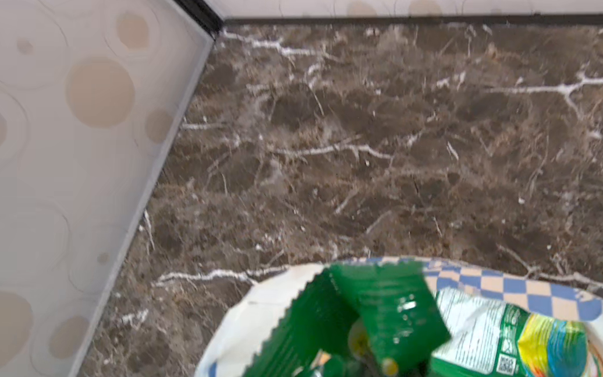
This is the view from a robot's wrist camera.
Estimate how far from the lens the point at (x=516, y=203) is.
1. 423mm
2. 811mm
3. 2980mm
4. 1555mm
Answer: 1
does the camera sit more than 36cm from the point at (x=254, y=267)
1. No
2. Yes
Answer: 2
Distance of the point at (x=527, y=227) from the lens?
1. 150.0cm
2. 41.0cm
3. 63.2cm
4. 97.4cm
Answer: 2
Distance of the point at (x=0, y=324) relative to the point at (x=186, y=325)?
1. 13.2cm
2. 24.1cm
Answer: 2
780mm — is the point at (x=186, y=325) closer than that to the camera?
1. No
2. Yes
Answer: 2
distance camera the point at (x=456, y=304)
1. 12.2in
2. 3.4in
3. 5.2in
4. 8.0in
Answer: 1
